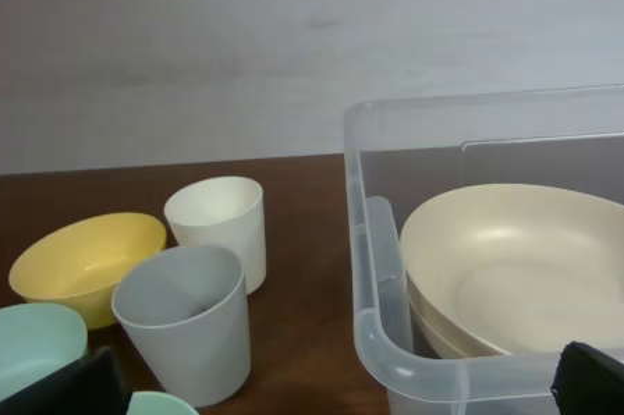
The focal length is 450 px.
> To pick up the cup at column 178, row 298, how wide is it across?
6.8 cm.
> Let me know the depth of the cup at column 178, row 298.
29.9 cm.
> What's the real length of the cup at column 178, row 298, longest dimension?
10.0 cm.
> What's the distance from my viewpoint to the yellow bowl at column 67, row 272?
39.7 cm.
